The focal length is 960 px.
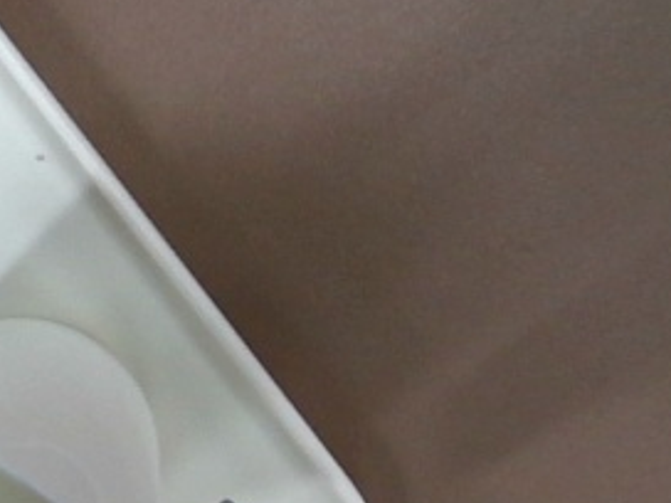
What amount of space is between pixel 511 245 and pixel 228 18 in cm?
7.3

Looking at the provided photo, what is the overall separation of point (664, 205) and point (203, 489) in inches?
4.41

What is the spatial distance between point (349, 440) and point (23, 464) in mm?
100

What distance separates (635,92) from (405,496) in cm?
9.6

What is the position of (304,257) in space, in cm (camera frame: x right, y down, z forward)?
(-0.7, 0.2, 20.0)

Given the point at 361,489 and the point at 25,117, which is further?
the point at 361,489

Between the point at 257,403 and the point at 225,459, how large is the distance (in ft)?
0.051

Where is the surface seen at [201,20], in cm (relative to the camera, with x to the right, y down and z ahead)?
(-2.6, -4.5, 18.8)

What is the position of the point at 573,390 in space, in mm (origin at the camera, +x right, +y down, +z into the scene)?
(50, 30, 209)

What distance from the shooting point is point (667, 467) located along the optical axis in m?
0.214

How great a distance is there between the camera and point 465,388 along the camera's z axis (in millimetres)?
208

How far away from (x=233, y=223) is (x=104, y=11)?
49 mm

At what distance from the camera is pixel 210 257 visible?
19.9cm

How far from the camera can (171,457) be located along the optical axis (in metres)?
0.205

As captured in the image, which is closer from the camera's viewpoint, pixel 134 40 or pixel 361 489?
pixel 134 40

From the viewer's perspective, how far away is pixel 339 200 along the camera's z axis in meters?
0.198

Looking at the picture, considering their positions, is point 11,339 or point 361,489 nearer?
point 11,339

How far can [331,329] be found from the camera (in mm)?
203

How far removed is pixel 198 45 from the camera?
0.189m

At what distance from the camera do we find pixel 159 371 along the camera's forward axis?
0.657 feet

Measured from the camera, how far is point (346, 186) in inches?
7.76
